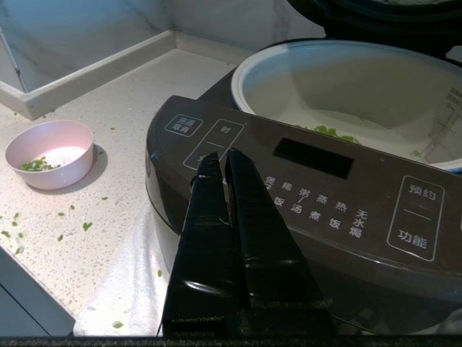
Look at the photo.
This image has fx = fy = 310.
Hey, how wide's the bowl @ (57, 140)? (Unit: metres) 0.120 m
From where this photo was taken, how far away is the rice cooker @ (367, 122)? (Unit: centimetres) 40.3 cm
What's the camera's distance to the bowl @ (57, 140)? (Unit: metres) 0.486 m
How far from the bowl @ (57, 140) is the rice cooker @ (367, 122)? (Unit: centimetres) 45.3 cm
